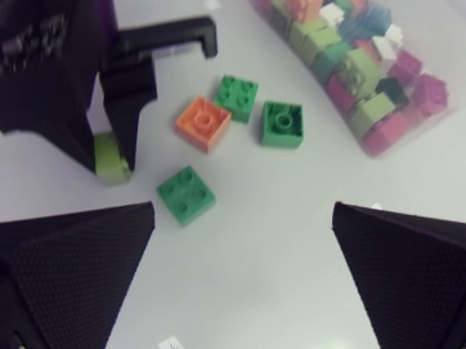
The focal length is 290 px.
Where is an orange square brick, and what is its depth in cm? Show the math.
Position in the image: (201, 121)
Edges: (188, 141), (215, 105)
Span in the image = sqrt((215 - 188)^2 + (141 - 105)^2) = 45 px
True span ≈ 3.6 cm
Depth = focal length * true span / span in the image = 290 * 3.6 / 45 = 23.2 cm
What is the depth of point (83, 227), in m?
0.061
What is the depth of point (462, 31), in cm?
10.9
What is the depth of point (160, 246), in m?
0.198
